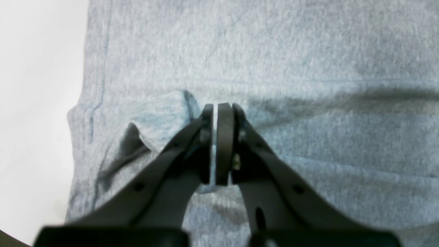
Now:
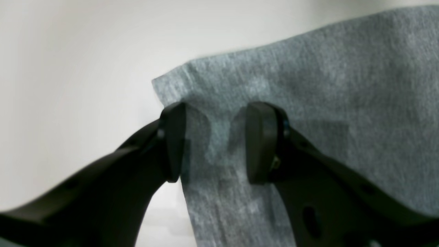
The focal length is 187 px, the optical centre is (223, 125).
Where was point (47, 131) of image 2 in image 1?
out of view
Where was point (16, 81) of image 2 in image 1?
out of view
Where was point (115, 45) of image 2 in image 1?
out of view
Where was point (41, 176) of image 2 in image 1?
out of view
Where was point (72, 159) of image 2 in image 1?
out of view
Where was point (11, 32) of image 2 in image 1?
out of view
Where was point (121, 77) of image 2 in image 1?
out of view
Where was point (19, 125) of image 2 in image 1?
out of view
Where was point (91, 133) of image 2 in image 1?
out of view
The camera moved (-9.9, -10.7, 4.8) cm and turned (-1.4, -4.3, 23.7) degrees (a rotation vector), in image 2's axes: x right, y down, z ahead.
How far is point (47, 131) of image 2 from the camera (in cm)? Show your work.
Same point in image 1: out of view, so can't triangulate
Depth: about 13.4 cm
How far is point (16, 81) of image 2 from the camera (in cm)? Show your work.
Same point in image 1: out of view, so can't triangulate
Depth: about 13.4 cm
